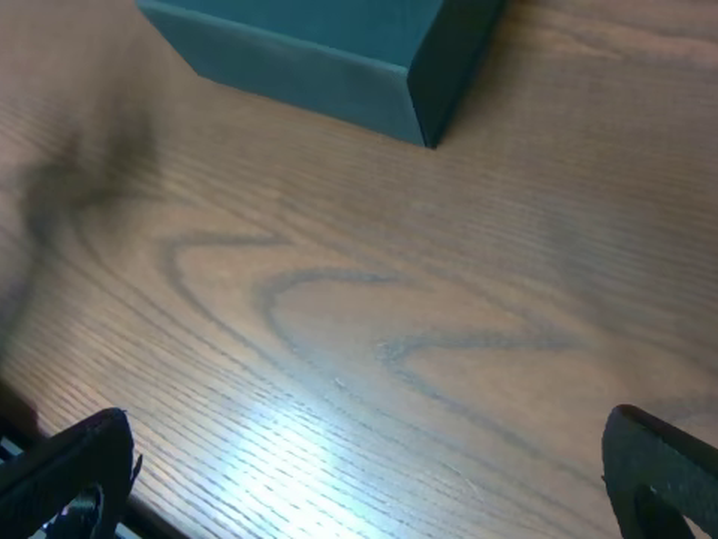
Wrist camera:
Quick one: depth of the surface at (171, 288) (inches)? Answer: I'd estimate 14 inches.
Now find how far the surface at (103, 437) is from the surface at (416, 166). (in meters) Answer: About 0.27 meters apart.
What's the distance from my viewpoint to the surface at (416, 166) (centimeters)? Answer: It's 32 centimeters away.
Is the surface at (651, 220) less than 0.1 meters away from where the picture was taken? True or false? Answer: False
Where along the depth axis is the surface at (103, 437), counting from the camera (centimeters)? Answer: Estimated at 9 centimeters.
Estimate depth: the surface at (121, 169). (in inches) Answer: Roughly 16 inches from the viewpoint.
